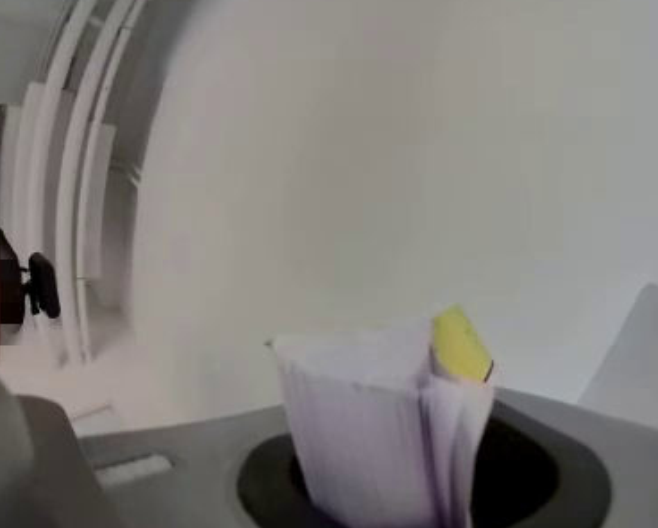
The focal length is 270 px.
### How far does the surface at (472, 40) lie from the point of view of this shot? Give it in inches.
13.3 inches

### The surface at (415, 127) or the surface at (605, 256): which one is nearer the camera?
The surface at (605, 256)

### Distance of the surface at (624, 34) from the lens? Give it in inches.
6.7 inches

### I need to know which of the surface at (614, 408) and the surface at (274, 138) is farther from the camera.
The surface at (274, 138)

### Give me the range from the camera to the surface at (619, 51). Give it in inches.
7.3 inches

